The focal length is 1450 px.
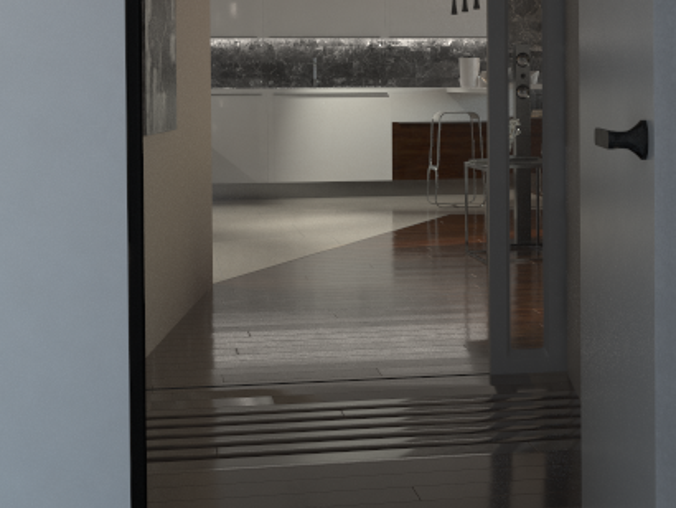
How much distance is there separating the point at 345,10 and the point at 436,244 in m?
4.65

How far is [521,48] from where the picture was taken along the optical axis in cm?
514

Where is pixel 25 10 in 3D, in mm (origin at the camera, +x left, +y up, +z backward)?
(593, 464, -2779)

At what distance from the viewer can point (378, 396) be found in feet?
16.2

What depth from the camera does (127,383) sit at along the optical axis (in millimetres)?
2885

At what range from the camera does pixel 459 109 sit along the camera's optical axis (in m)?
13.3

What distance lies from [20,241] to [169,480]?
51.4 inches

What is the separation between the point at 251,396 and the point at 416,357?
87 centimetres

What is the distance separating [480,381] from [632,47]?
2994 millimetres

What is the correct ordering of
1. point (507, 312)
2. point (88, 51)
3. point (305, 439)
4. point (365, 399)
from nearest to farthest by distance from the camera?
point (88, 51) < point (305, 439) < point (365, 399) < point (507, 312)

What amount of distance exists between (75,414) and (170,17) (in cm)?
344

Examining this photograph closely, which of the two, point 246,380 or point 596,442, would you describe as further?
point 246,380

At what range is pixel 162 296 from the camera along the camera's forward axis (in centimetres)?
609

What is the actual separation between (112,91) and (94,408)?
61 cm

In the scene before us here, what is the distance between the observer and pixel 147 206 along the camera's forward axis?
5.72 meters

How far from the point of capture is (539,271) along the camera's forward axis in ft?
17.2

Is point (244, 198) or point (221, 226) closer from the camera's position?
point (221, 226)

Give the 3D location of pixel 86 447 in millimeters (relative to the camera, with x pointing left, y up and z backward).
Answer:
(482, -368, -2890)

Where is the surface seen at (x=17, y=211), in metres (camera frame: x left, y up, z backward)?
(0.61, 0.08, -2.82)

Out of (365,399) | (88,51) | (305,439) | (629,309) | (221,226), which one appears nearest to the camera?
(629,309)

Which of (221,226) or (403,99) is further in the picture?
(403,99)

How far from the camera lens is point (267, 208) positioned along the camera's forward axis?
12238mm

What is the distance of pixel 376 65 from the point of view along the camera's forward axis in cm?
1387
